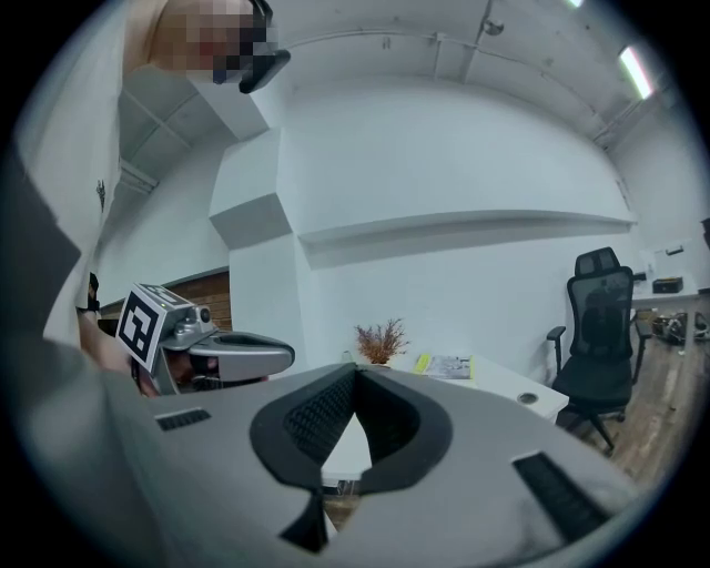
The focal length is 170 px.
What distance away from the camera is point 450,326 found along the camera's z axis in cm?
80.2

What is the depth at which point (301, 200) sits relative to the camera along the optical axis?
77.3 centimetres

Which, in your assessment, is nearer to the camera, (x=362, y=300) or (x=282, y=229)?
(x=282, y=229)

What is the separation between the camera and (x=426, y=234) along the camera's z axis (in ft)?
2.832

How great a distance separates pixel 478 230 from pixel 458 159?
17.01 inches

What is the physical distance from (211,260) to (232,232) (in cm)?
31.7

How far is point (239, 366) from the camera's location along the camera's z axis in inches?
5.02

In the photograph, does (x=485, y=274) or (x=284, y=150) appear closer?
(x=284, y=150)

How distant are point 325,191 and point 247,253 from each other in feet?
1.634

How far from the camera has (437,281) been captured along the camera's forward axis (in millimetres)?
833

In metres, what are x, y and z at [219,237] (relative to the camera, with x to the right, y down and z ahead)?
(-0.835, -0.272, 0.841)

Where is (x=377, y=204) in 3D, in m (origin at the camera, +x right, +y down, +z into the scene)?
(0.104, -0.364, 0.738)

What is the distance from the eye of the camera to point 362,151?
2.566 feet

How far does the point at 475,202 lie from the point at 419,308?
0.629 metres

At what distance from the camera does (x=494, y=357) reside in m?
0.756

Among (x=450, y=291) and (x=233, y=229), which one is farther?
(x=450, y=291)

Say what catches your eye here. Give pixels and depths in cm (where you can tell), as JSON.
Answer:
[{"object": "dried plant", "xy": [382, 340], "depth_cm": 70.1}, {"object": "black office chair", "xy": [599, 332]}]

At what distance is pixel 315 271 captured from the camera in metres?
0.892
